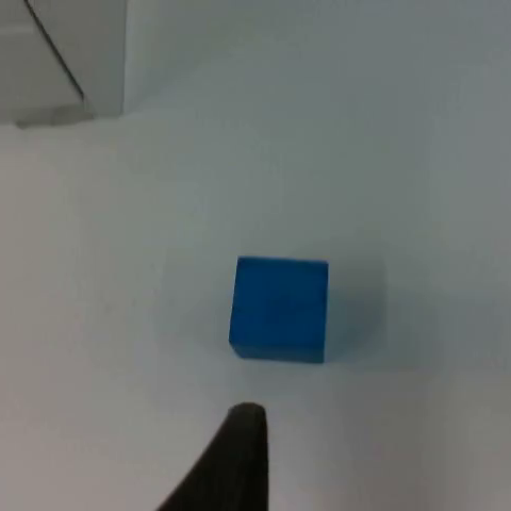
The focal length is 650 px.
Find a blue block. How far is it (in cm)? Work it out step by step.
Position in the image: (278, 322)
Endpoints: (233, 306), (325, 312)
Size in the image = √((325 − 233)² + (312 − 306)²) = 92 px
Actual size ≈ 4.9 cm
Distance from the camera = focal length × actual size ÷ size in the image = 650 × 4.9 ÷ 92 = 34.6 cm
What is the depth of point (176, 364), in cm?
38.5
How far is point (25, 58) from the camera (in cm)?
37.6
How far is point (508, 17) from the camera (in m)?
0.466
